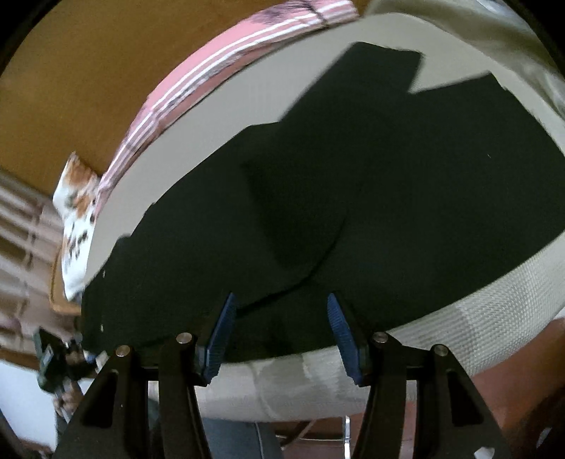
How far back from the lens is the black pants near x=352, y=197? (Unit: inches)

6.3

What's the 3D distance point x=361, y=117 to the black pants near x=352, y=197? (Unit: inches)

3.6

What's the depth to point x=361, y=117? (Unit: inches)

7.0

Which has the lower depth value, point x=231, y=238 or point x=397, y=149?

point x=397, y=149

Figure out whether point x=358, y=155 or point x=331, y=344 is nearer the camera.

point x=331, y=344

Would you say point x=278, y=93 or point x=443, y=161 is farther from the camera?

point x=278, y=93

